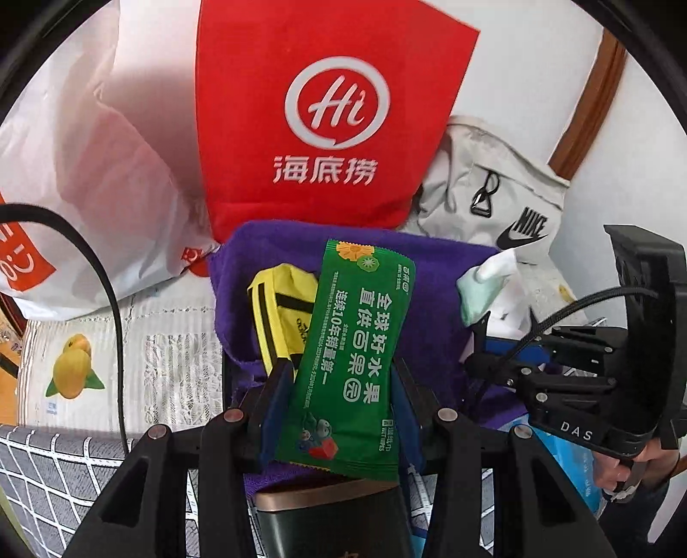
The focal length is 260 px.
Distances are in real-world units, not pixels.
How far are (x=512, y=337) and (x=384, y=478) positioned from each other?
186 mm

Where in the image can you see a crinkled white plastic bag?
(86, 171)

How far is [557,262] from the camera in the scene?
52.2 centimetres

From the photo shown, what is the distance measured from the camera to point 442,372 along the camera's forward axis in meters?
0.224

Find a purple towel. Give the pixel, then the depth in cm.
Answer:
(433, 274), 29.5 cm

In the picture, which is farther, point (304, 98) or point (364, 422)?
point (304, 98)

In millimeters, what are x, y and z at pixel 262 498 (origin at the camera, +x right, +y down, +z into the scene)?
(-38, 99, 99)

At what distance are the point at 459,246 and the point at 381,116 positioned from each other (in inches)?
7.26

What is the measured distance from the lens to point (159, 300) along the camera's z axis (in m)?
0.208

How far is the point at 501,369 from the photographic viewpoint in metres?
0.143

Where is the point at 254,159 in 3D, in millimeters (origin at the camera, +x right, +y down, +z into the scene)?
(-72, -118, 195)

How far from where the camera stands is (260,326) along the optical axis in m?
0.170

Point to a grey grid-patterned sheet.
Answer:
(42, 481)

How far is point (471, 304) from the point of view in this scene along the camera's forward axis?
0.264 meters

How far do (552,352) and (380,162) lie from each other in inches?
8.75

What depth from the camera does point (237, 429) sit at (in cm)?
7.0

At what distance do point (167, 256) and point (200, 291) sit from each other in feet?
0.154

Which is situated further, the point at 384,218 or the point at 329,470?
the point at 384,218

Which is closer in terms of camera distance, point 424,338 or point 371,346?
point 371,346

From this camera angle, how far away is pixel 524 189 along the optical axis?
28.0cm
